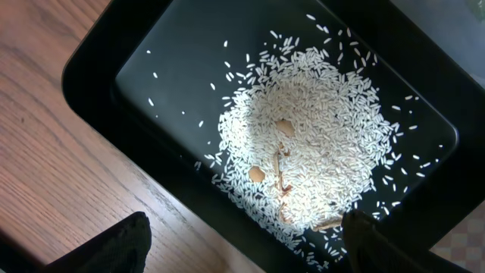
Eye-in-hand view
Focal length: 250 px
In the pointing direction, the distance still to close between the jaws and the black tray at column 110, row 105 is 122 mm.
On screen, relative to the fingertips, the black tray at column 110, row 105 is higher.
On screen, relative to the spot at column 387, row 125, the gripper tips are lower.
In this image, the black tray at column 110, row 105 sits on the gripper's left.
